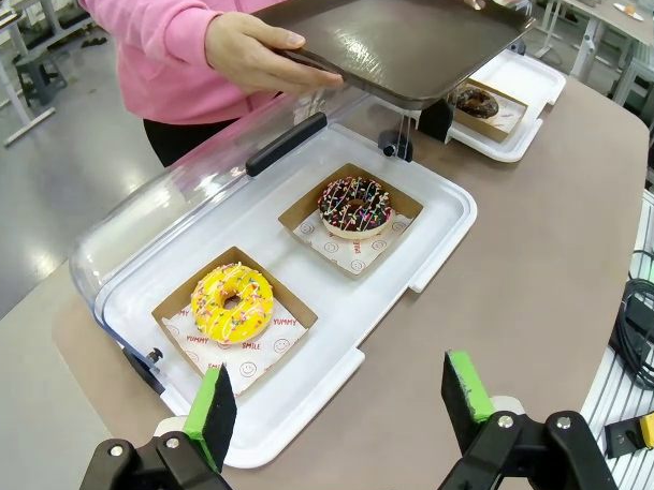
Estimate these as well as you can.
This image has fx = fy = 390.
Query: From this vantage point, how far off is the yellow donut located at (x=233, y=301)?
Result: ~42.6 centimetres.
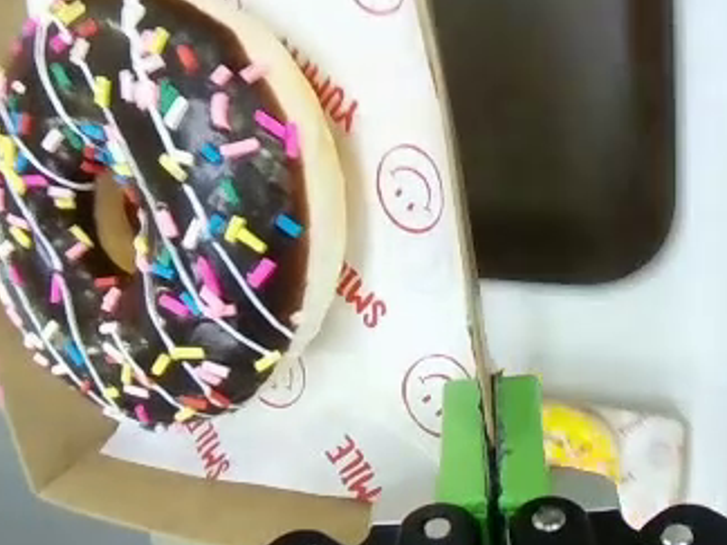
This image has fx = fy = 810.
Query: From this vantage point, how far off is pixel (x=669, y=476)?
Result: ~48.5 centimetres.
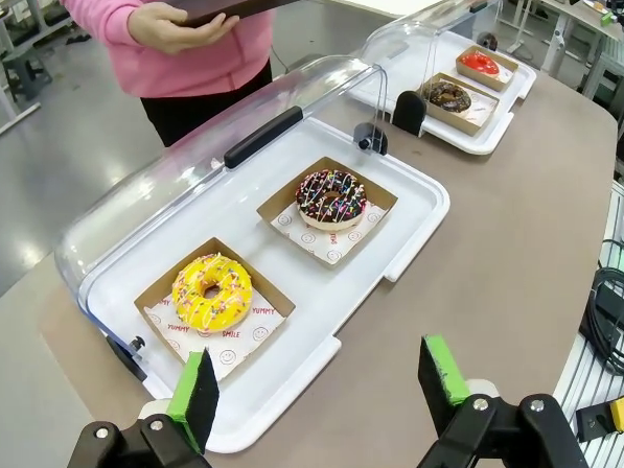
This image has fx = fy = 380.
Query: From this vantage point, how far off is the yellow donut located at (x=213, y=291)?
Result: ~43.8 centimetres.
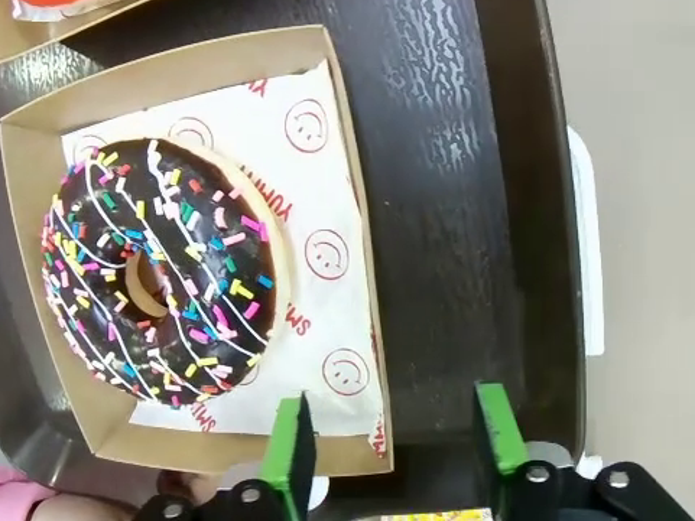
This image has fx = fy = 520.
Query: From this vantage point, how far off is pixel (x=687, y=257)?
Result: ~34.7 centimetres.
